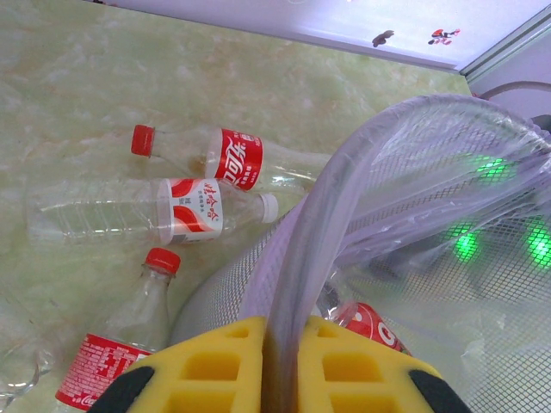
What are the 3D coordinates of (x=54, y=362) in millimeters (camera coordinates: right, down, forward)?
(-183, 130, 278)

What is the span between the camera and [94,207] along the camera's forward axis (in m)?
0.328

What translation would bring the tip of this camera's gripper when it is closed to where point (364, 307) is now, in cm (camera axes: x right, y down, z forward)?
(7.2, 5.4, 18.2)

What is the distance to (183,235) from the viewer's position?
12.22 inches

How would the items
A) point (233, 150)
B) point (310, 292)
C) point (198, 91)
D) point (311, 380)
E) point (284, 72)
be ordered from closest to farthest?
point (311, 380), point (310, 292), point (233, 150), point (198, 91), point (284, 72)

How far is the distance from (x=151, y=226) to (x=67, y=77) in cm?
18.6

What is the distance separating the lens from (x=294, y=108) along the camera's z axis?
1.615ft

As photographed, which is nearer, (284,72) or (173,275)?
(173,275)

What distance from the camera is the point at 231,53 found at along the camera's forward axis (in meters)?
0.472

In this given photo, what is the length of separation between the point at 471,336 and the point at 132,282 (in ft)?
0.971

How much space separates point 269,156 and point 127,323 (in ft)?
0.709

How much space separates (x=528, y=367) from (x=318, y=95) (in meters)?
0.423

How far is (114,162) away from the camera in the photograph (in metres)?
0.352

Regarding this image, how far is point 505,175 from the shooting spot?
197 mm

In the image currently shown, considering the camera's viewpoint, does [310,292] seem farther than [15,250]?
No

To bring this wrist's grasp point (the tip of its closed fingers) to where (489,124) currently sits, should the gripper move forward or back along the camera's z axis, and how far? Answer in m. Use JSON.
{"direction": "forward", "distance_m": 0.073}

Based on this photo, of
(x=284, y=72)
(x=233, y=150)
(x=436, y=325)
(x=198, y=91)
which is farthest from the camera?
(x=284, y=72)

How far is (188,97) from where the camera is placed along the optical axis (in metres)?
0.418

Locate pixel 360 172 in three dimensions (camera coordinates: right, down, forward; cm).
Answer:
(2.8, -1.1, 11.1)

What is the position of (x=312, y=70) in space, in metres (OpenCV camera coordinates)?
(0.060, -0.217, 0.537)

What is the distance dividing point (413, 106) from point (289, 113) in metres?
0.360

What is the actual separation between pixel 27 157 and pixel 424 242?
35.7 cm

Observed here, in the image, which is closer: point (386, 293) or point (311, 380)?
point (311, 380)

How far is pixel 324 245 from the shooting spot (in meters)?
0.094

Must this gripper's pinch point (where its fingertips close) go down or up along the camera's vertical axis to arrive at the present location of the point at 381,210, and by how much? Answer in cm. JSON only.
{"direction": "up", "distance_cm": 2.7}

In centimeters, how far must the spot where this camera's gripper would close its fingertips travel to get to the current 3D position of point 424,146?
12.1

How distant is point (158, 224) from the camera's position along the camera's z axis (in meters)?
0.311
